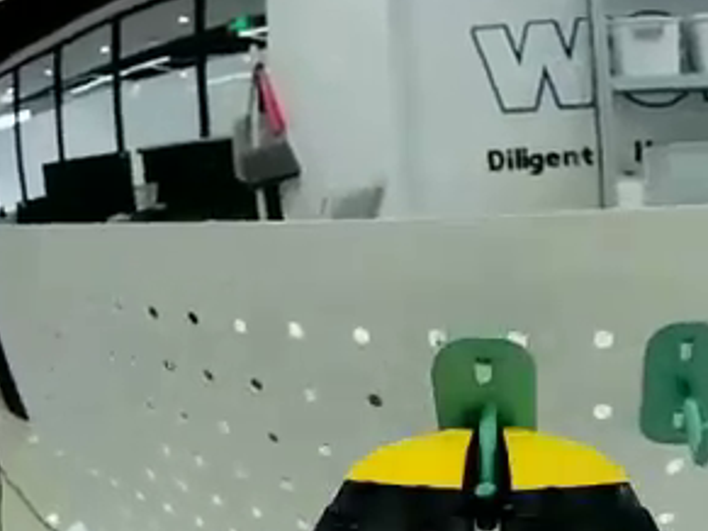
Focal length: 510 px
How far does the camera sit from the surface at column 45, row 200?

2.39 m

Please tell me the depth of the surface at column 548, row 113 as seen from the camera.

2.28 m

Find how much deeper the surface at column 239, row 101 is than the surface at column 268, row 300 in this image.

3.29 m

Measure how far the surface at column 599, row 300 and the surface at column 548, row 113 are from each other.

2.43 m

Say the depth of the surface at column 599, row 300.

0.13 m

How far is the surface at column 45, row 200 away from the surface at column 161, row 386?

2.70 m

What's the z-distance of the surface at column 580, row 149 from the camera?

2.27 m

